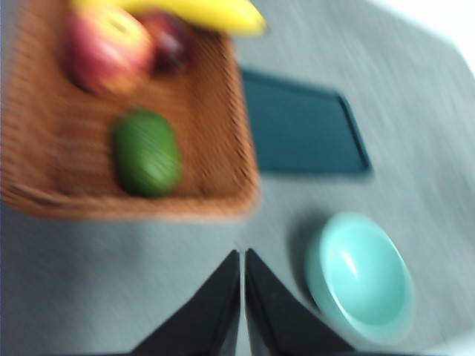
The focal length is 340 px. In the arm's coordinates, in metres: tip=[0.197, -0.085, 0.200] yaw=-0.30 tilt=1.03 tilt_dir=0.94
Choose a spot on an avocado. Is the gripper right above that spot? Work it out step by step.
Avocado: pixel (147, 163)
Going straight down, the gripper lands at: (129, 337)
Gap right in the picture ≈ -0.023 m, after correcting for the viewing angle (in raw pixels, the point is right of the landing spot)
Gap up in the picture ≈ 0.114 m
Picture right, in the arm's axes = (cos(yaw), sin(yaw)) = (cos(-0.30), sin(-0.30)) = (0.955, -0.296)
Picture up, in the arm's axes = (-sin(yaw), cos(yaw)) = (0.296, 0.955)
Move = gap right * picture right + gap up * picture up = -0.023 * (0.955, -0.296) + 0.114 * (0.296, 0.955) = (0.012, 0.116) m
Goal = tip + move = (0.197, -0.085) + (0.012, 0.116) = (0.209, 0.031) m
Length of the move = sqrt(0.012^2 + 0.116^2) = 0.117 m
Lined up (within 0.02 m)? 0.117 >= 0.02, so no
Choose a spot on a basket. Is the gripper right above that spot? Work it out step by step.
Basket: pixel (58, 176)
Going straight down, the gripper lands at: (129, 337)
Gap right in the picture ≈ -0.082 m
Gap up in the picture ≈ 0.113 m
Picture right, in the arm's axes = (cos(yaw), sin(yaw)) = (cos(-0.30), sin(-0.30)) = (0.955, -0.296)
Picture up, in the arm's axes = (-sin(yaw), cos(yaw)) = (0.296, 0.955)
Move = gap right * picture right + gap up * picture up = -0.082 * (0.955, -0.296) + 0.113 * (0.296, 0.955) = (-0.045, 0.132) m
Goal = tip + move = (0.197, -0.085) + (-0.045, 0.132) = (0.152, 0.047) m
Length of the move = sqrt((-0.045)^2 + 0.132^2) = 0.139 m
Lined up (within 0.02 m)? 0.139 >= 0.02, so no
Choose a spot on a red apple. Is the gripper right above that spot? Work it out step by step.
Red apple: pixel (171, 33)
Going straight down, the gripper lands at: (129, 337)
Gap right in the picture ≈ -0.026 m, after correcting for the viewing angle (in raw pixels, the point is right of the landing spot)
Gap up in the picture ≈ 0.260 m
Picture right, in the arm's axes = (cos(yaw), sin(yaw)) = (cos(-0.30), sin(-0.30)) = (0.955, -0.296)
Picture up, in the arm's axes = (-sin(yaw), cos(yaw)) = (0.296, 0.955)
Move = gap right * picture right + gap up * picture up = -0.026 * (0.955, -0.296) + 0.260 * (0.296, 0.955) = (0.052, 0.256) m
Goal = tip + move = (0.197, -0.085) + (0.052, 0.256) = (0.249, 0.171) m
Length of the move = sqrt(0.052^2 + 0.256^2) = 0.261 m
Lined up (within 0.02 m)? 0.261 >= 0.02, so no
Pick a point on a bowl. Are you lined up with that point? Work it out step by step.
Bowl: pixel (357, 274)
Going straight down, the gripper lands at: (129, 337)
Gap right in the picture ≈ 0.250 m
Gap up in the picture ≈ 0.086 m
Picture right, in the arm's axes = (cos(yaw), sin(yaw)) = (cos(-0.30), sin(-0.30)) = (0.955, -0.296)
Picture up, in the arm's axes = (-sin(yaw), cos(yaw)) = (0.296, 0.955)
Move = gap right * picture right + gap up * picture up = 0.250 * (0.955, -0.296) + 0.086 * (0.296, 0.955) = (0.264, 0.008) m
Goal = tip + move = (0.197, -0.085) + (0.264, 0.008) = (0.461, -0.077) m
Length of the move = sqrt(0.264^2 + 0.008^2) = 0.264 m
Lined up (within 0.02 m)? 0.264 >= 0.02, so no
